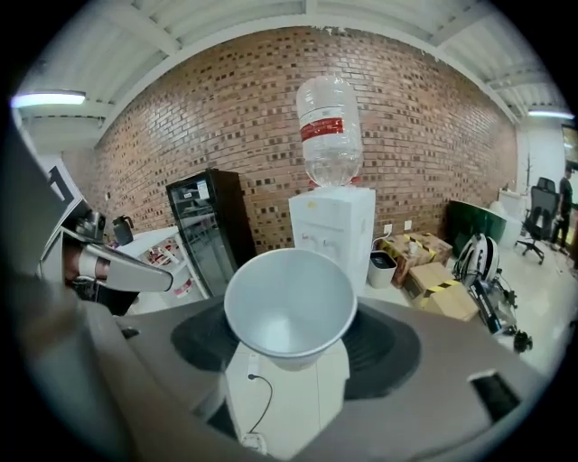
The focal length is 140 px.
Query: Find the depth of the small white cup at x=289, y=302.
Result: 96 mm
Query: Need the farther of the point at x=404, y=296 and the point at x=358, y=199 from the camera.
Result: the point at x=404, y=296
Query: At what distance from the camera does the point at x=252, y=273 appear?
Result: 91 mm
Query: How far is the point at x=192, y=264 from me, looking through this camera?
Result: 863 mm
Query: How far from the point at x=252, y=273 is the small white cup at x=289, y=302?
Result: 36 mm
